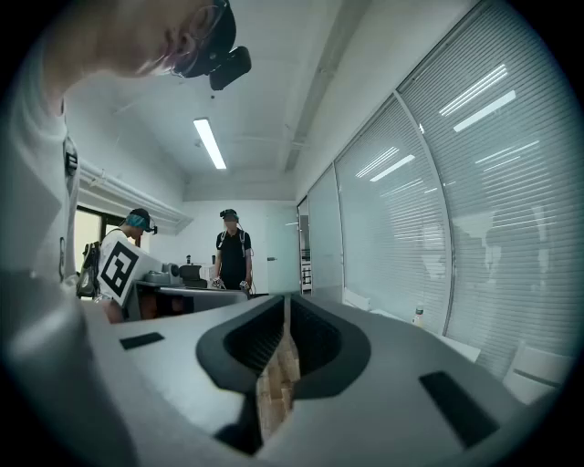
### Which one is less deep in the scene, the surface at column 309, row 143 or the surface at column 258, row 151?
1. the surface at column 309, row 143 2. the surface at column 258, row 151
1.

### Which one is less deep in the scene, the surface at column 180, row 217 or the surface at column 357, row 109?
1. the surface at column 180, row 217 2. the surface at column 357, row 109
2.

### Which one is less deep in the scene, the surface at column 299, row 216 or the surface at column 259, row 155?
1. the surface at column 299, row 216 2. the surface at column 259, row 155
2.

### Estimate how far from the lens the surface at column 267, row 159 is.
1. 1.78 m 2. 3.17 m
2.

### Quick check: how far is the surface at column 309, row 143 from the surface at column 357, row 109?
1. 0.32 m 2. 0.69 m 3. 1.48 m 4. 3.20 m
3.

